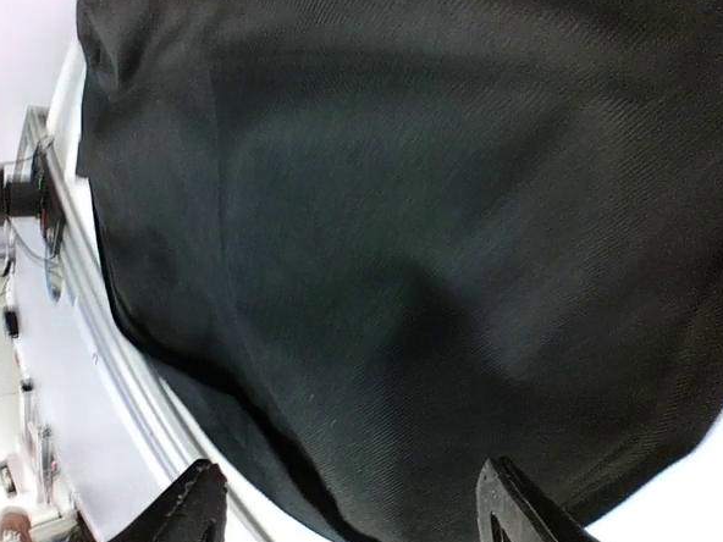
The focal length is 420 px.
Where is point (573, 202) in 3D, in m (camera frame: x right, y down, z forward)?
(0.070, -0.023, 0.126)

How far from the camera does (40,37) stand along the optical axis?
0.46 meters

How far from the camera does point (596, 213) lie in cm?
12.3

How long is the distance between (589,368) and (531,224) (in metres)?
0.06

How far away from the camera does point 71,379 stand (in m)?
0.49

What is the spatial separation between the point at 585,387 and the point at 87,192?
1.741 ft

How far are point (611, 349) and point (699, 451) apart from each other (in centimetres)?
8.2

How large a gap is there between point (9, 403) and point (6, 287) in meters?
1.01

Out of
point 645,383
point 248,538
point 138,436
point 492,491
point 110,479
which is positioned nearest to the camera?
point 492,491

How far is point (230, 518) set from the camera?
308mm

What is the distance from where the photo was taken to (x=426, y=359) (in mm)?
152

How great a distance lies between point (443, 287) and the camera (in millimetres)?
147

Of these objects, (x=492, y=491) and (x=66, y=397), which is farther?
(x=66, y=397)

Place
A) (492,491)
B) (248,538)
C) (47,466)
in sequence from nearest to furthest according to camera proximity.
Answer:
(492,491), (248,538), (47,466)

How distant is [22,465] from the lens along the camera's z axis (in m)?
0.72

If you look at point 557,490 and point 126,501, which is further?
point 126,501

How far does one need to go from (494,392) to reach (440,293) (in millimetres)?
43

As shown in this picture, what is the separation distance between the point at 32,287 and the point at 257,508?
586 mm

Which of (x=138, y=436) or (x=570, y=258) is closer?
(x=570, y=258)

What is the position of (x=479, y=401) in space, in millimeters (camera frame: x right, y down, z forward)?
(44, 49, 149)

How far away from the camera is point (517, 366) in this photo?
144 mm

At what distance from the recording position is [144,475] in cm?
38.6

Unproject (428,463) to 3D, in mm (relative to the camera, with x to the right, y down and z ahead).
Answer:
(27, 76, 154)
